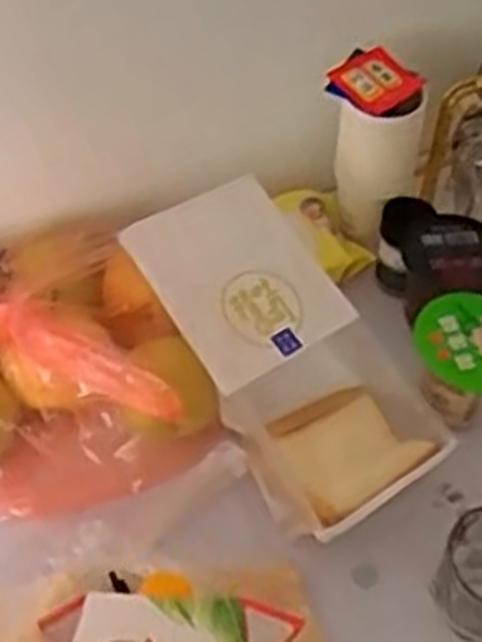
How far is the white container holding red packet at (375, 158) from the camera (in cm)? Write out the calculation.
Opposite edges: (354, 49), (372, 247)
Physical span: about 18.5 cm
Apparent span = sqrt((372 - 354)^2 + (247 - 49)^2) = 199 px
Focal length: about 1040 px
Distance from the camera = focal length * physical span / apparent span = 1040 * 18.5 / 199 = 96.7 cm
